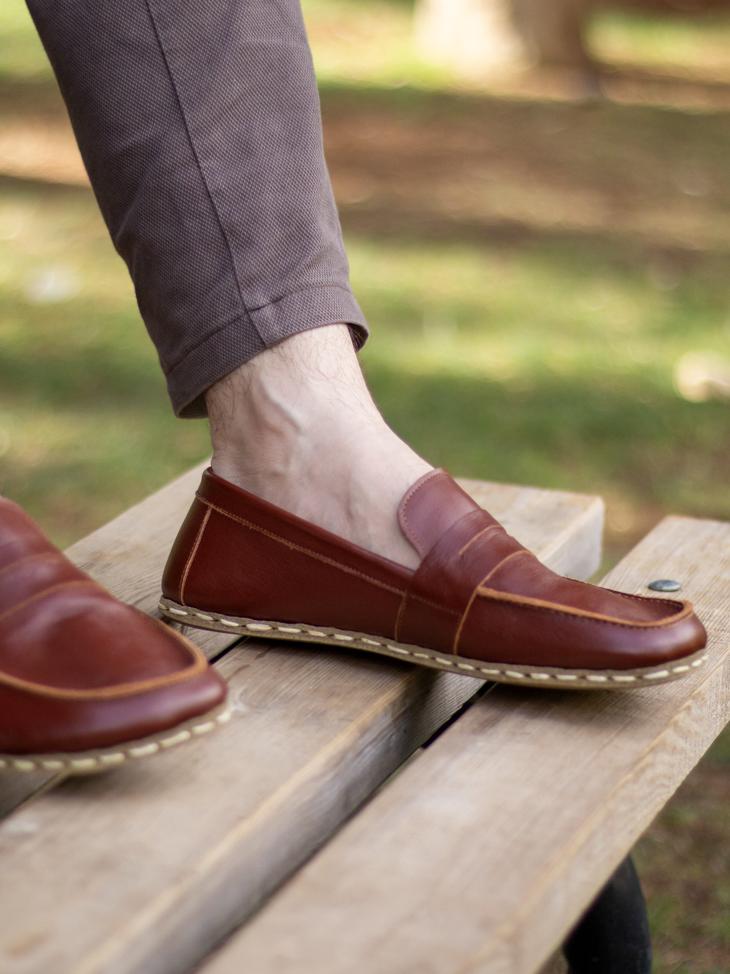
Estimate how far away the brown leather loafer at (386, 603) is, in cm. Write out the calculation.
Edge pixels: (176, 538), (705, 630)
Real size ~ 28.0 cm
Size in pixels = sqrt((705 - 176)**2 + (630 - 538)**2) = 537 px
Focal length ~ 3070 px
Distance = focal length * real size / size in pixels = 3070 * 28.0 / 537 = 160.1 cm
